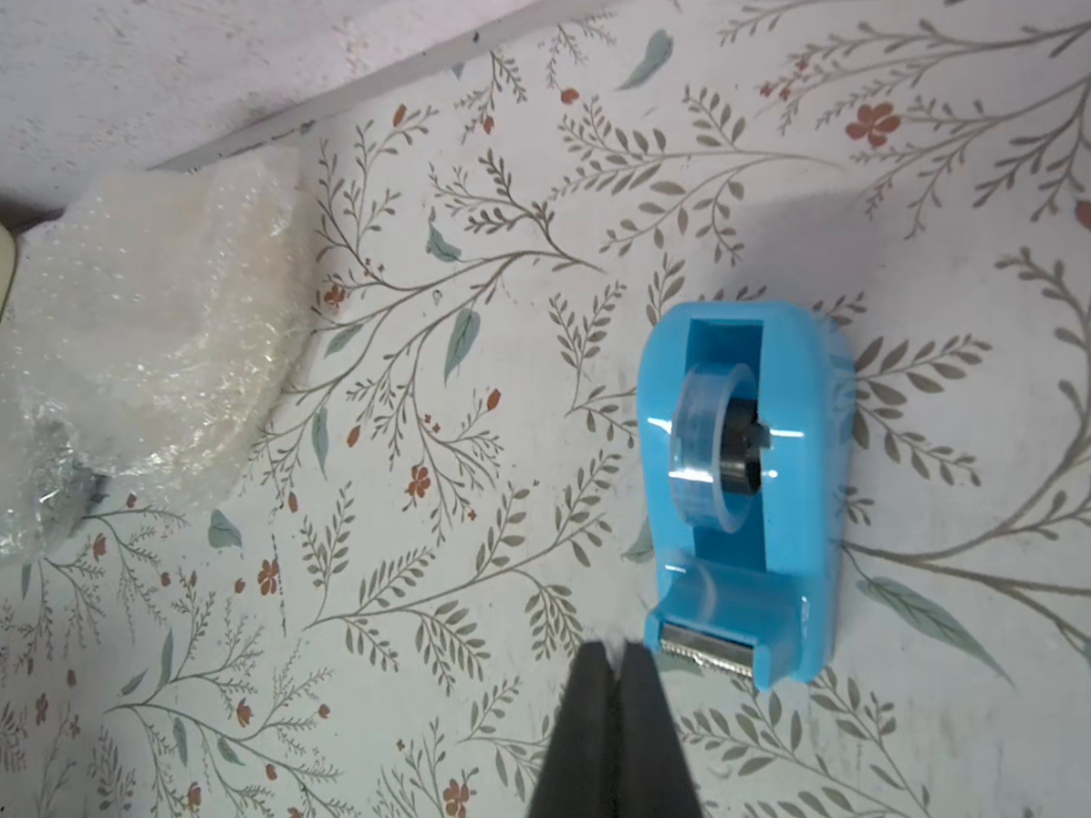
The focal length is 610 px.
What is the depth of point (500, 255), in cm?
26.6
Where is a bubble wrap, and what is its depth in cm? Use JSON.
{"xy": [119, 392], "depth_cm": 29.0}
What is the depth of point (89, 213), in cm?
31.1
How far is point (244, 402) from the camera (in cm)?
29.6
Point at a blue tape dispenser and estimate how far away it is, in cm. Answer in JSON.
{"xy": [745, 369], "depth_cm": 16.9}
